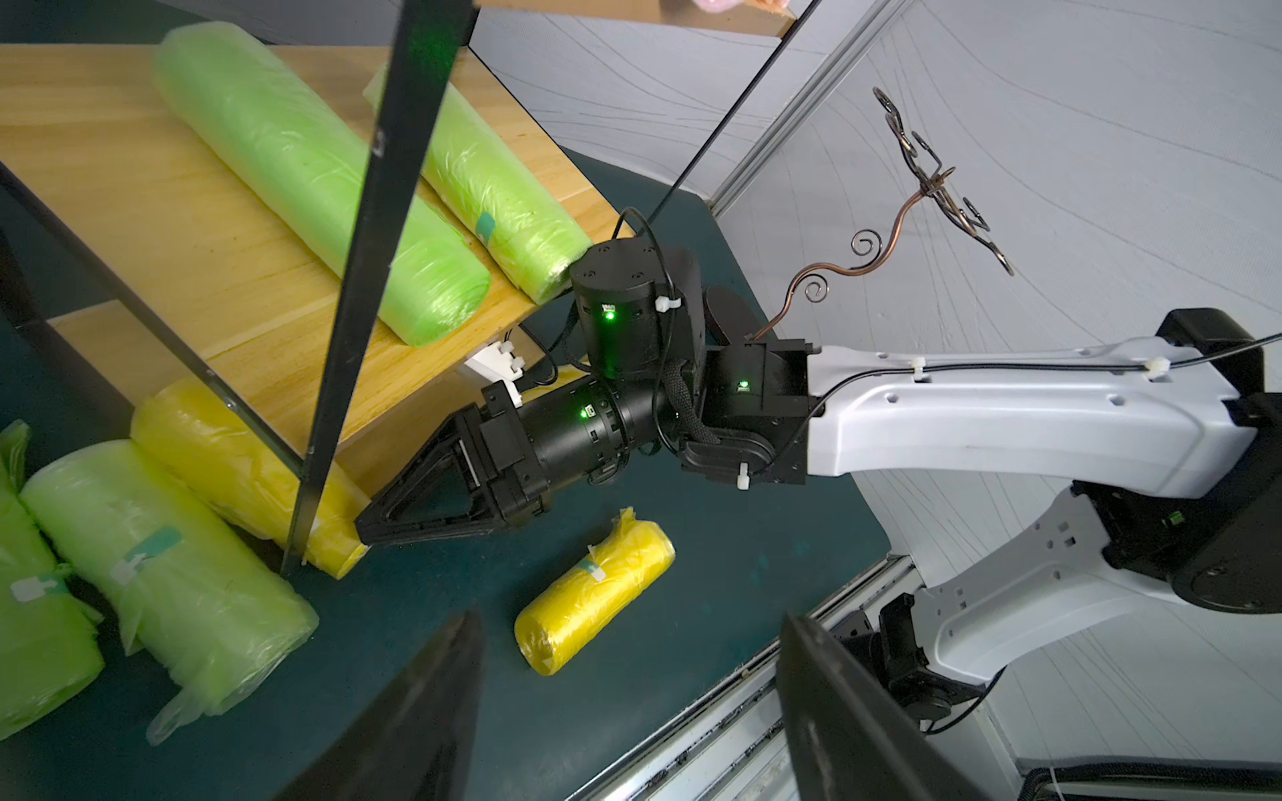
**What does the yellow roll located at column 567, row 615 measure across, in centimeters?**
4.7

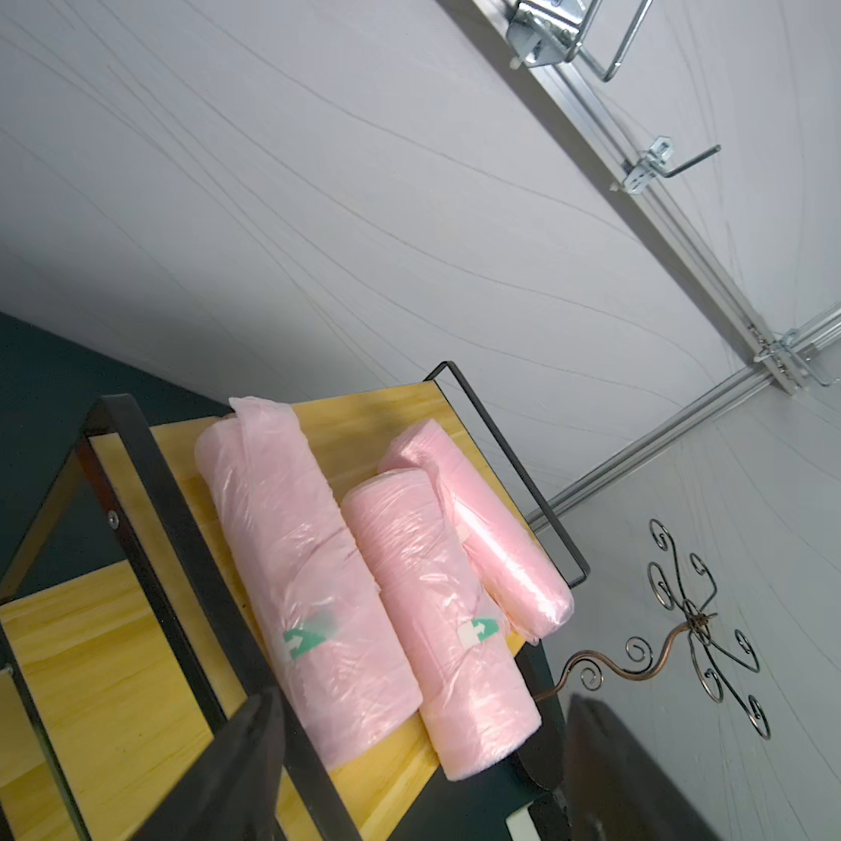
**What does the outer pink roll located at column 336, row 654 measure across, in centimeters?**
4.6

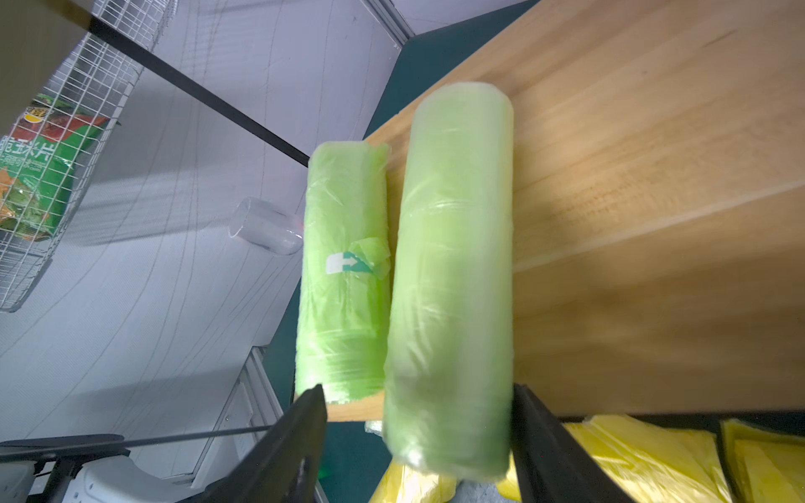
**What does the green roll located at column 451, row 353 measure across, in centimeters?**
4.4

